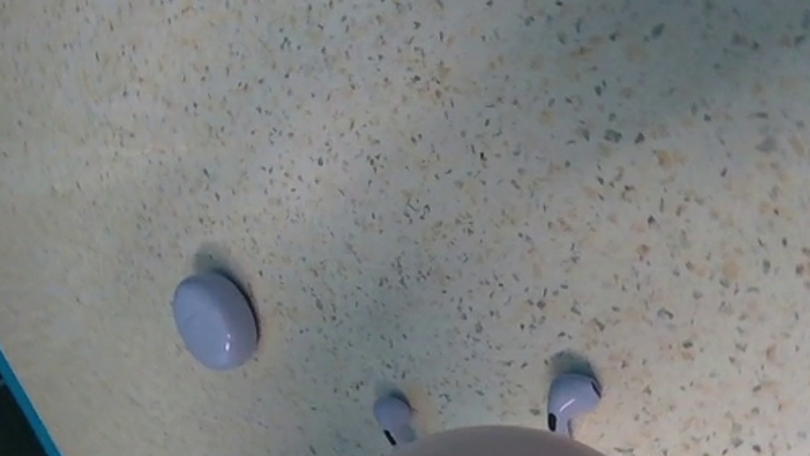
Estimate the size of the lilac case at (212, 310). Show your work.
True size: about 4.8 cm
Edges: (194, 274), (240, 366)
Apparent size = sqrt((240 - 194)^2 + (366 - 274)^2) = 103 px
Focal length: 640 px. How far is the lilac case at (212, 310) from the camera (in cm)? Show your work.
Distance = focal length * true size / apparent size = 640 * 4.8 / 103 = 29.8 cm
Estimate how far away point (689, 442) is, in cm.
19.2
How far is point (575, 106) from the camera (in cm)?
17.6
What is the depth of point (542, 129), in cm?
18.5
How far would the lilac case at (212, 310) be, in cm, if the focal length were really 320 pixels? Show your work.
Distance = focal length * true size / apparent size = 320 * 4.8 / 103 = 14.9 cm
